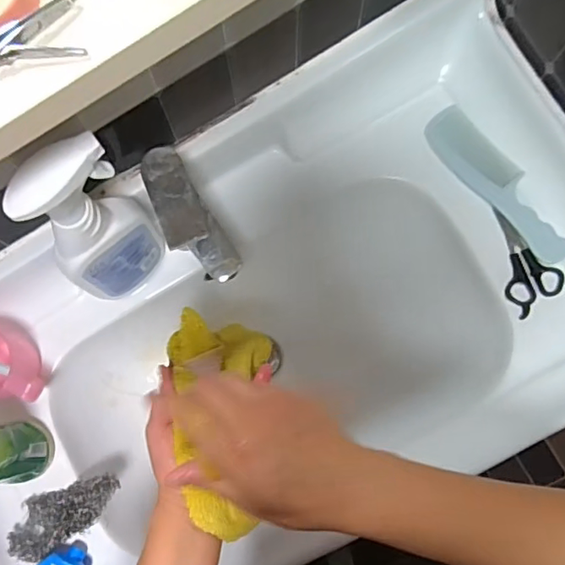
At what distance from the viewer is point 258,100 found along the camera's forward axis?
64.7cm

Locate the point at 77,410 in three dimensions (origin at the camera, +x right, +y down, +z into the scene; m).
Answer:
(-0.272, 0.169, 0.654)

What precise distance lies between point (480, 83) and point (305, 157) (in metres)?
0.209

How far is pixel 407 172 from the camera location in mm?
714

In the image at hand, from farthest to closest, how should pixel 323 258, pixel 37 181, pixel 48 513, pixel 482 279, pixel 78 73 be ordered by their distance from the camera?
pixel 323 258 > pixel 482 279 > pixel 48 513 > pixel 37 181 > pixel 78 73

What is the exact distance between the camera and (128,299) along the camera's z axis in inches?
27.47

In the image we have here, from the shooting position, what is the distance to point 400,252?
0.718 meters

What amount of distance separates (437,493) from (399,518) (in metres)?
0.027

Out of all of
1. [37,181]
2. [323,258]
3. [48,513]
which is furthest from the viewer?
[323,258]

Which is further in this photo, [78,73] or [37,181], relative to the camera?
[37,181]

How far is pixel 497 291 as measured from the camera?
2.178 ft

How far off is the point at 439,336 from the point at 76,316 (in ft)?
1.537

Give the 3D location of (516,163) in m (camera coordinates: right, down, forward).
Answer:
(0.260, -0.127, 0.681)

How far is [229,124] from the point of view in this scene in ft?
2.118

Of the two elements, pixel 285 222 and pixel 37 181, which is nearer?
pixel 37 181

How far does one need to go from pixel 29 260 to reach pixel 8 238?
3.4cm

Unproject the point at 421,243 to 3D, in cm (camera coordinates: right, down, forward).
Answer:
(16.7, -4.1, 71.0)

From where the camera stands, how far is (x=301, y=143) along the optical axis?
69.4 cm

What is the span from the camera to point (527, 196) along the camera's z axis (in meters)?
0.673

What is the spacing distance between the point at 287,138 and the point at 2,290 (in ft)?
1.282

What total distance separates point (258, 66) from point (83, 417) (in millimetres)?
466

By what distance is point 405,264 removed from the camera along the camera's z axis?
2.351ft

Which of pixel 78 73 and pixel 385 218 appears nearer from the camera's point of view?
pixel 78 73
